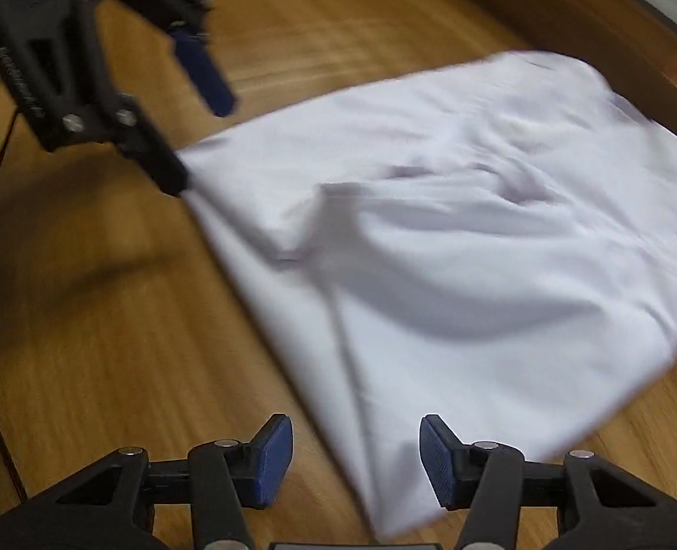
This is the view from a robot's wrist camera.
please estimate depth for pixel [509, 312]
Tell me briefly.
From where the picture was taken, pixel [509, 312] is about 20.7 cm away.
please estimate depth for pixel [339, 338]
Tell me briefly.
From where the picture was taken, pixel [339, 338] is about 19.8 cm away.
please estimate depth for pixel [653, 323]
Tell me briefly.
From where the picture was taken, pixel [653, 323] is about 21.3 cm away.
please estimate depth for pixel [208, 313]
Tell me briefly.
From where the picture was taken, pixel [208, 313] is about 20.4 cm away.
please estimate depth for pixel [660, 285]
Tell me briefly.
From where the picture was taken, pixel [660, 285] is about 22.6 cm away.
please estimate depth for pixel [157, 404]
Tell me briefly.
From where the picture was taken, pixel [157, 404] is about 17.9 cm away.
